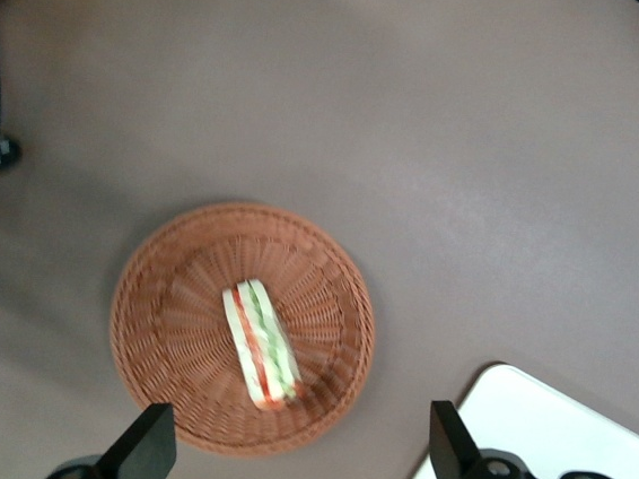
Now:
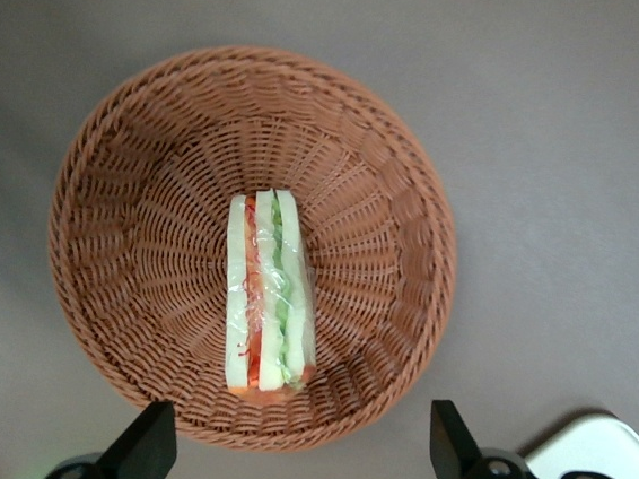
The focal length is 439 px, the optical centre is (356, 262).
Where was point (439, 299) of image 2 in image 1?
[365, 321]
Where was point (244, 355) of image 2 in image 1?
[257, 383]
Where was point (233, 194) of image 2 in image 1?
[222, 290]
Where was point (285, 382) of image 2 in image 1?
[285, 392]
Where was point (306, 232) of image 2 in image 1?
[274, 301]
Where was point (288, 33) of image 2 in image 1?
[232, 184]
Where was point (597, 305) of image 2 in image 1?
[469, 296]
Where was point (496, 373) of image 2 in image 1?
[421, 357]
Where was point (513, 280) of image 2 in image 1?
[412, 295]
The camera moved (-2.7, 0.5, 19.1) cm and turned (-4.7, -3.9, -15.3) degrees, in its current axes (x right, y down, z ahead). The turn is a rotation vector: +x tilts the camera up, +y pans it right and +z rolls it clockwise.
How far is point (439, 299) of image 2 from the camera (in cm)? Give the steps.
In image 1: (365, 321)
Lens distortion: small
Without the rotation = (365, 321) rotated by (4.7, 3.9, 15.3) degrees = (383, 289)
Parallax in x = 383 - 439 = -56 px
Pixels from centre = 383 - 356 = 27 px
Depth = (focal length * move right - pixels from centre * move ahead) / parallax = (439 * (-2.7) - 27 * 19.1) / (-56) = (-1185.3 - 515.7) / (-56) = -1701 / (-56) = 30.4 cm
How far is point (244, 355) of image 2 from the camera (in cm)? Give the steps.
In image 1: (257, 383)
Lens distortion: small
Without the rotation = (257, 383) rotated by (4.7, 3.9, 15.3) degrees = (266, 319)
Parallax in y = 319 - 355 = -36 px
Pixels from centre = 319 - 262 = 57 px
Depth = (focal length * move down - pixels from centre * move ahead) / parallax = (439 * 0.5 - 57 * 19.1) / (-36) = (219.5 - 1088.7) / (-36) = -869.2 / (-36) = 24.1 cm
